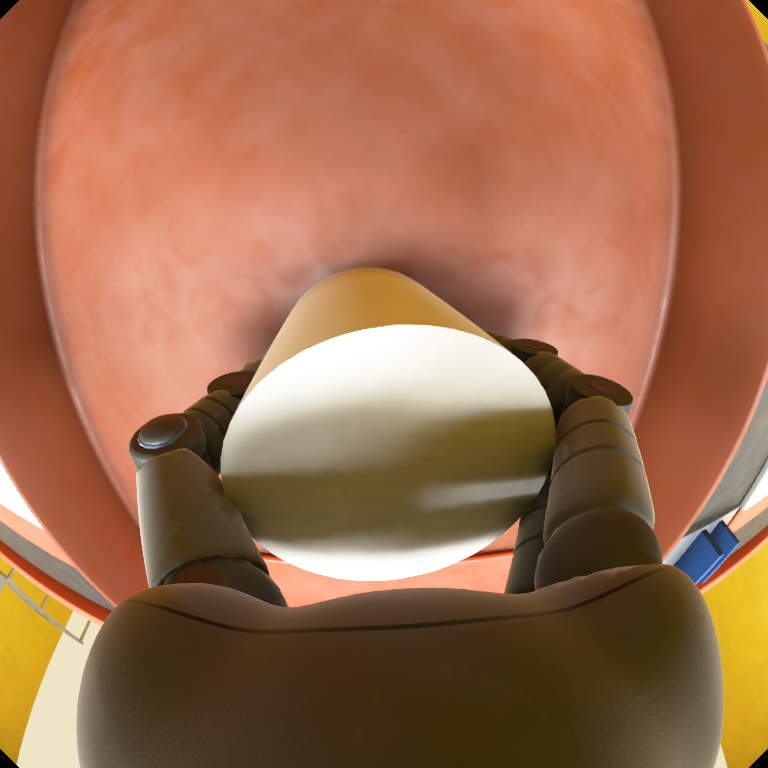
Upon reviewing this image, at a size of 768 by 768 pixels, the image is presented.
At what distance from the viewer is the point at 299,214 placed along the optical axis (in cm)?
13.9

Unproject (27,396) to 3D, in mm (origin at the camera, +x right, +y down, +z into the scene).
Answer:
(-263, 9, 128)

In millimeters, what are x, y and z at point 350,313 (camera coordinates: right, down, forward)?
(-7, -16, 70)

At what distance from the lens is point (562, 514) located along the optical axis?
0.05 meters

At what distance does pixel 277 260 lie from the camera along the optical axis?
0.15 m

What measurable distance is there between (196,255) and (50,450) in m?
0.20

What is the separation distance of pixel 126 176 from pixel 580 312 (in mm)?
288

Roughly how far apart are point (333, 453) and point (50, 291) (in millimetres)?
270

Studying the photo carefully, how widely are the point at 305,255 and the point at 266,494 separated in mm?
120

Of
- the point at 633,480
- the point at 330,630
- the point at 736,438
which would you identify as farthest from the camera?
the point at 736,438

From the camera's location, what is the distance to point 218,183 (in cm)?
12.8

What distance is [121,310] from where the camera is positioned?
154 millimetres

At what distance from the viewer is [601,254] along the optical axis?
0.15 m

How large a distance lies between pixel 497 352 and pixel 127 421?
26.0cm

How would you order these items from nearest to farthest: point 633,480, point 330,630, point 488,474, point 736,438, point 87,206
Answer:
point 330,630
point 633,480
point 488,474
point 736,438
point 87,206

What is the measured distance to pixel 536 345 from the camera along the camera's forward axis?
0.12 m

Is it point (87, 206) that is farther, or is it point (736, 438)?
point (87, 206)

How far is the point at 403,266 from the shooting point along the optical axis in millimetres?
153

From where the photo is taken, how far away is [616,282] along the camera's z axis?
154mm

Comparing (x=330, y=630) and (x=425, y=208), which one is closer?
(x=330, y=630)

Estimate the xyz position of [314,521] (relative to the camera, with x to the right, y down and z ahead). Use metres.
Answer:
(-0.019, 0.037, 0.079)

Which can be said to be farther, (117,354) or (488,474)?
(117,354)

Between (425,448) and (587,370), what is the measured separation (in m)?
0.17
